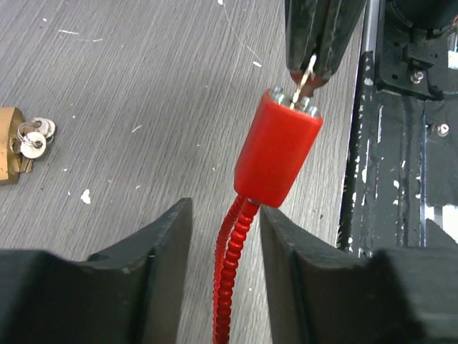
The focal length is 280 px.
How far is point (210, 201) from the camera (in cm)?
21.4
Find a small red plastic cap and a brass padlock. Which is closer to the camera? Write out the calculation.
Small red plastic cap: pixel (283, 132), depth ≈ 7.6 cm
Brass padlock: pixel (11, 117), depth ≈ 20.0 cm
Compare the depths: 7.6 < 20.0
Closer: small red plastic cap
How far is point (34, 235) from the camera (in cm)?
19.3
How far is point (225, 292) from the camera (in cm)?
10.1
